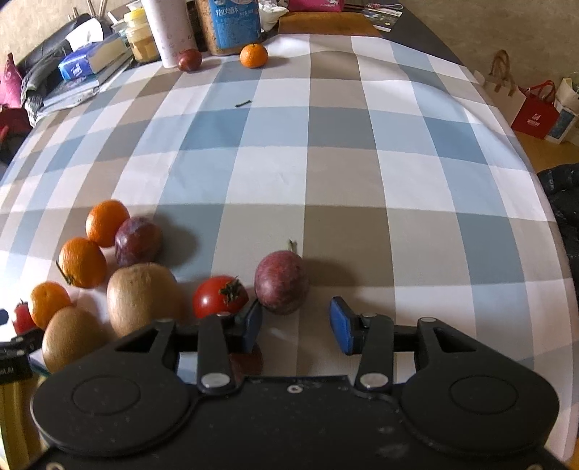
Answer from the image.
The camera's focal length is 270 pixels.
i need the depth for the white cup at (168, 32) -> Roughly 284 millimetres
What depth does the camera see the small orange at (254, 55) at? -> Roughly 293 millimetres
depth of the purple plum at (281, 282) -> Roughly 141 millimetres
Is the spot at (341, 215) farther from the camera than the spot at (177, 76)? -> No
Estimate, in the real 3D scene, the distance from the small orange at (254, 55) to the purple plum at (281, 282). -> Roughly 306 millimetres
